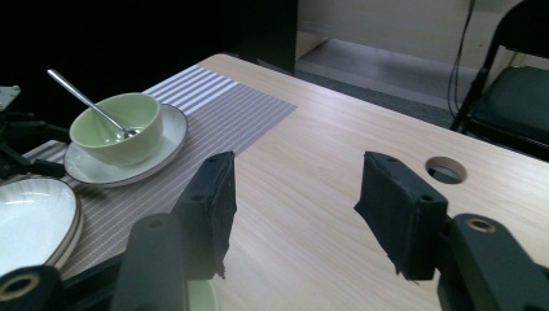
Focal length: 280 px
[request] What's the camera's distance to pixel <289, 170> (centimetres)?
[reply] 39.1 centimetres.
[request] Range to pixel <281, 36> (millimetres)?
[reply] 1492 millimetres.
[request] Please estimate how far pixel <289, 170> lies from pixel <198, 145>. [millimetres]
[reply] 154 millimetres.
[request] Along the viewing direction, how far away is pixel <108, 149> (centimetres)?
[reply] 35.4 centimetres.
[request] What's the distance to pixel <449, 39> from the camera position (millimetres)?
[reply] 1258 millimetres.
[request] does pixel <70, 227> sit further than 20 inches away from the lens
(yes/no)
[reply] No.
